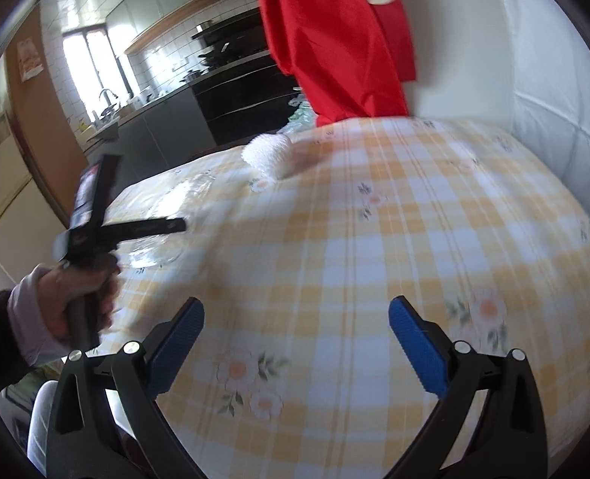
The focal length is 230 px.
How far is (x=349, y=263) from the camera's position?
21.1cm

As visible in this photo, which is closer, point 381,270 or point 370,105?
point 381,270

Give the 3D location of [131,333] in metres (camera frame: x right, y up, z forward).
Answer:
(-0.201, -0.117, 0.216)

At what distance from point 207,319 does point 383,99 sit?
1.611ft

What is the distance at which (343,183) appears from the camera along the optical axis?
303mm

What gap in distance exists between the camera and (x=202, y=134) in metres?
1.92

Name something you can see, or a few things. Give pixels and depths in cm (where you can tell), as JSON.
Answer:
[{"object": "net", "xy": [270, 155]}, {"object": "tray", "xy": [179, 196], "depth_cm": 43.6}]

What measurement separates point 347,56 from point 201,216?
1.322 ft

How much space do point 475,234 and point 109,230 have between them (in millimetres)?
367

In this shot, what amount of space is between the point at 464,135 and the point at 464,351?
0.44 meters

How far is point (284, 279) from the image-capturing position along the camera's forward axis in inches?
8.64

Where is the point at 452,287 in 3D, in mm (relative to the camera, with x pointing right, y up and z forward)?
(133, -42, 161)

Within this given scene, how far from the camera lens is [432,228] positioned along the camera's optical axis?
20.9cm

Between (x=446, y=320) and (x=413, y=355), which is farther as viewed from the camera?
(x=446, y=320)

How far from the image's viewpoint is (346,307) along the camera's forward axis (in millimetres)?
182

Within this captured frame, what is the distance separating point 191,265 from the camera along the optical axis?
271mm

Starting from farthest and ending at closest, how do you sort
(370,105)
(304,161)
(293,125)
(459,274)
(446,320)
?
(293,125), (370,105), (304,161), (459,274), (446,320)

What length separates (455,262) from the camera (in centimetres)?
17.5
